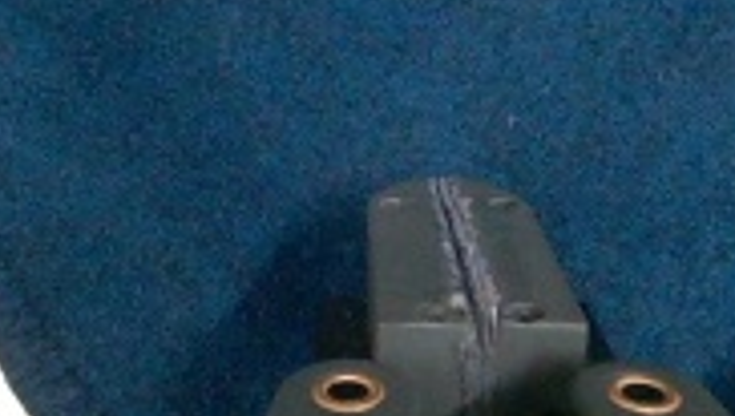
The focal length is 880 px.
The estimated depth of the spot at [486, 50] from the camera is 11 cm.
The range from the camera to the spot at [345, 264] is 10 cm.
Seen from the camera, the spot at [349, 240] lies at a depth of 10 cm.
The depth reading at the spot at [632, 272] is 11 cm.
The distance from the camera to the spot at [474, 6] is 12 cm.
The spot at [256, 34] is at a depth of 12 cm.
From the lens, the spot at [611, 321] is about 11 cm away.
